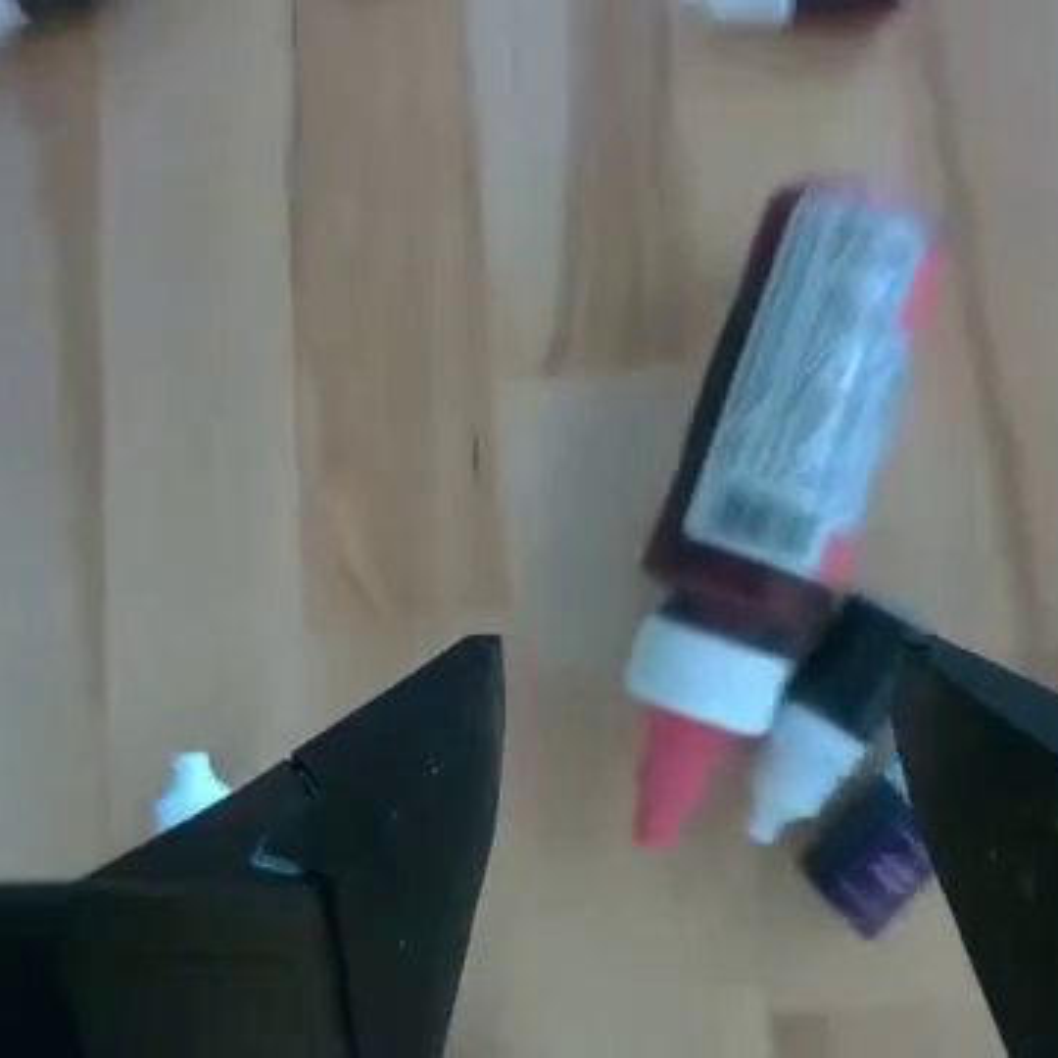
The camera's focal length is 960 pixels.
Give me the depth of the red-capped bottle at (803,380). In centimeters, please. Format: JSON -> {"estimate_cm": 16.2}
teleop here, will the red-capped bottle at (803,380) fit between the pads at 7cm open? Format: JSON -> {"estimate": true}
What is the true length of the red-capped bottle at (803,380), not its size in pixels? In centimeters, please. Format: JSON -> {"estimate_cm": 11.9}
